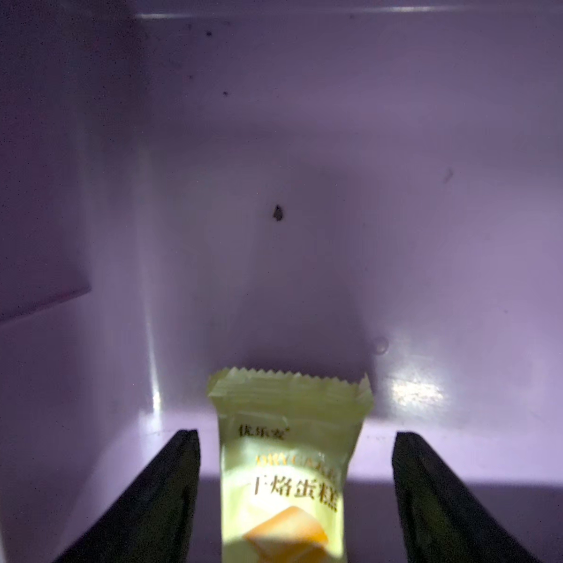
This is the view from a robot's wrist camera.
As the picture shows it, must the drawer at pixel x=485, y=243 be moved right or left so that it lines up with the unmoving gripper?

Left.

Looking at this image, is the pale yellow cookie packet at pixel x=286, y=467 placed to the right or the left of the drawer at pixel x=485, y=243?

Left.

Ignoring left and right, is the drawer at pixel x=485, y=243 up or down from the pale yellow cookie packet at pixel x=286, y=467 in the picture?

Up.

